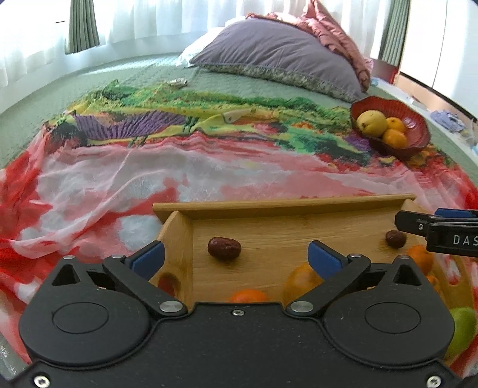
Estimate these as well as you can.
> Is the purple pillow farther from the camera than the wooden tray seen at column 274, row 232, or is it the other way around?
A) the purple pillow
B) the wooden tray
A)
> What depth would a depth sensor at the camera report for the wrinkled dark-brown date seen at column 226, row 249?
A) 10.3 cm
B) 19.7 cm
B)
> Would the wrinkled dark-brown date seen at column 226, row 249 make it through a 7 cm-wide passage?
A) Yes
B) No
A)
